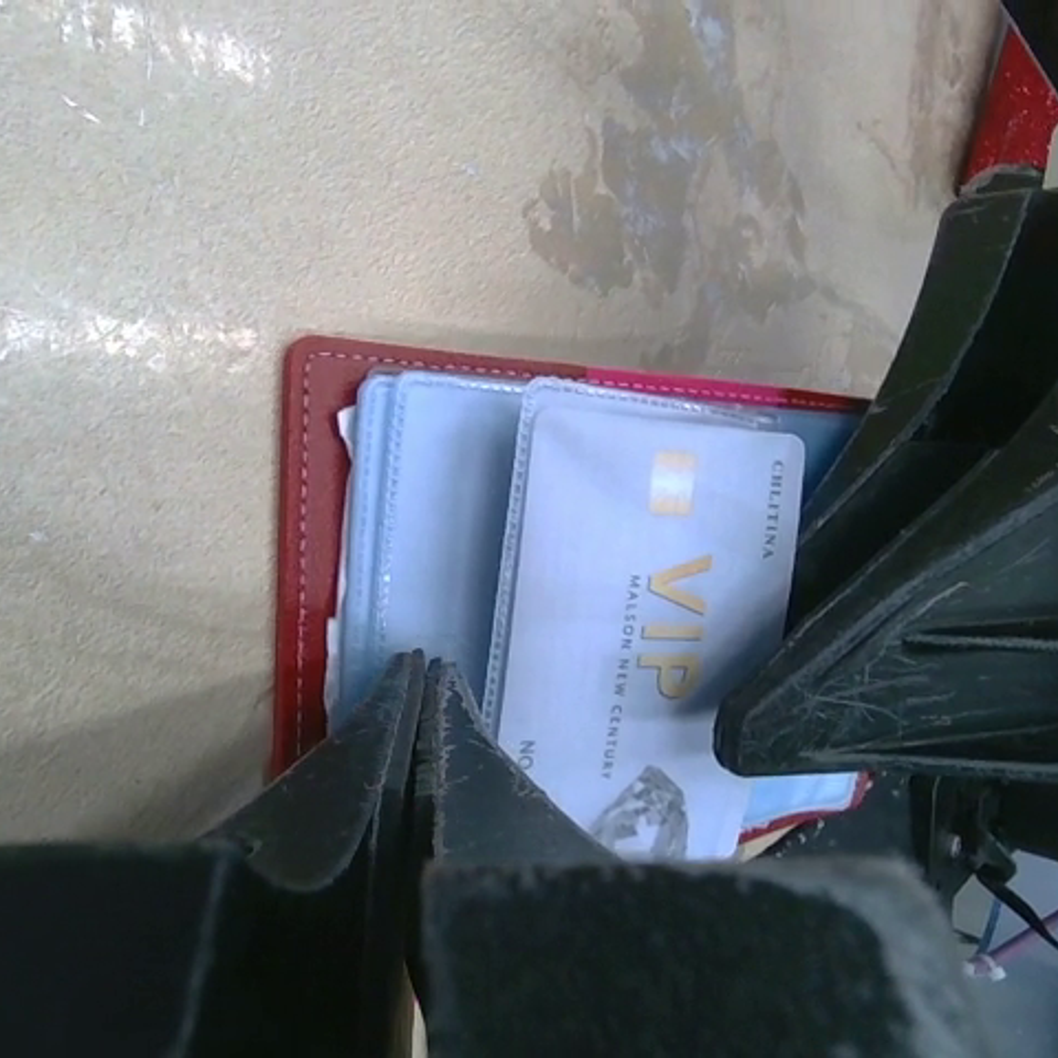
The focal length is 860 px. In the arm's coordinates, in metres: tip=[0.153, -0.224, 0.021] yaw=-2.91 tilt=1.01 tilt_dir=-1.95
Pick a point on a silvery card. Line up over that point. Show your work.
Silvery card: at (631, 598)
Where the gripper would land: (375, 664)
Error right in the image: about 0.028 m
Error up in the image: about 0.014 m
Image right, in the arm's axes = (cos(yaw), sin(yaw)) = (cos(-2.91), sin(-2.91)) = (-0.973, -0.230)
Image up, in the arm's axes = (-sin(yaw), cos(yaw)) = (0.230, -0.973)
Move = error right * image right + error up * image up = 0.028 * (-0.973, -0.230) + 0.014 * (0.230, -0.973) = (-0.024, -0.020) m
Goal = tip + move = (0.153, -0.224) + (-0.024, -0.020) = (0.129, -0.244) m
Distance to move = sqrt((-0.024)^2 + (-0.020)^2) = 0.031 m
Lined up before moving (within 0.02 m)? 0.031 >= 0.02, so no
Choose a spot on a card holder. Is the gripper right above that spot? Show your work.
Card holder: at (300, 552)
Where the gripper would land: (375, 664)
Error right in the image: about -0.017 m
Error up in the image: about 0.023 m
Image right, in the arm's axes = (cos(yaw), sin(yaw)) = (cos(-2.91), sin(-2.91)) = (-0.973, -0.230)
Image up, in the arm's axes = (-sin(yaw), cos(yaw)) = (0.230, -0.973)
Move = error right * image right + error up * image up = -0.017 * (-0.973, -0.230) + 0.023 * (0.230, -0.973) = (0.022, -0.018) m
Goal = tip + move = (0.153, -0.224) + (0.022, -0.018) = (0.175, -0.242) m
Distance to move = sqrt(0.022^2 + (-0.018)^2) = 0.028 m
Lined up (within 0.02 m)? 0.028 >= 0.02, so no
